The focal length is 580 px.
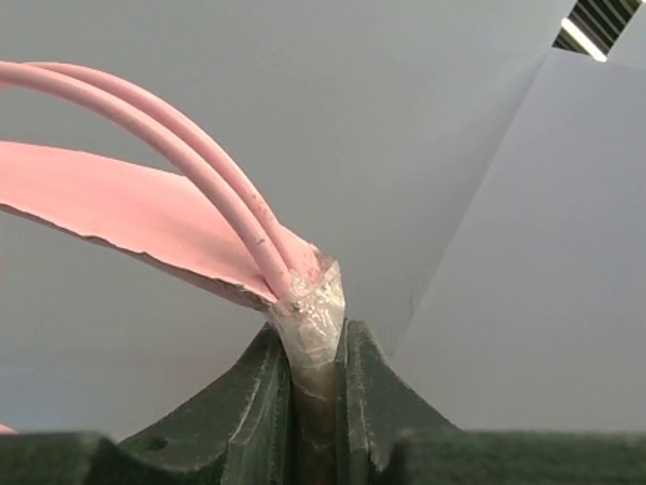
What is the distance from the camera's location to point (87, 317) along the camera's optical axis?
749 mm

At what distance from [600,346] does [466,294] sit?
0.868ft

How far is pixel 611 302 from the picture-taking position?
0.86m

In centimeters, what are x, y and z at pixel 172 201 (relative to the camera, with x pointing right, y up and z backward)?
(-3.4, 0.9, -13.1)

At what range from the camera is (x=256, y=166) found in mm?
767

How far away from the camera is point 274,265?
0.384ft

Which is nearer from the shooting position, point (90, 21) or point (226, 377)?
point (226, 377)

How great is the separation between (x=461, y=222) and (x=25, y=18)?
77.4 centimetres

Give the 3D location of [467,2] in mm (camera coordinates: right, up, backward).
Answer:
(206, 341, -822)

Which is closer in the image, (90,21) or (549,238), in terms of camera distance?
(90,21)

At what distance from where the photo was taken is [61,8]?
1.867 feet

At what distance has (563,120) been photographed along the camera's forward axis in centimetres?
96.3

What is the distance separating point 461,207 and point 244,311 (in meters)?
0.44

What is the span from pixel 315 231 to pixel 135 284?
27.3 centimetres

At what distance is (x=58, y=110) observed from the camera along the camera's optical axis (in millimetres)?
611

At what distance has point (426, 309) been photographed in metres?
1.13

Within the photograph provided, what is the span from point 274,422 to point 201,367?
2.761 ft

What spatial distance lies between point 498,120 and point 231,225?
3.133 feet

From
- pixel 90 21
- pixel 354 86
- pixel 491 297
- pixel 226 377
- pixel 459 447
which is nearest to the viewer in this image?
pixel 459 447

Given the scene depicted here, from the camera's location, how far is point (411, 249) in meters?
1.03

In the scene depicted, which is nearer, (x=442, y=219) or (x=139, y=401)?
(x=139, y=401)

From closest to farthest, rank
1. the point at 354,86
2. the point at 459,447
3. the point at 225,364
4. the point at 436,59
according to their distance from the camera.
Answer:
the point at 459,447 < the point at 354,86 < the point at 436,59 < the point at 225,364

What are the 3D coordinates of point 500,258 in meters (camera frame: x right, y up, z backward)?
(0.317, -0.028, -1.022)
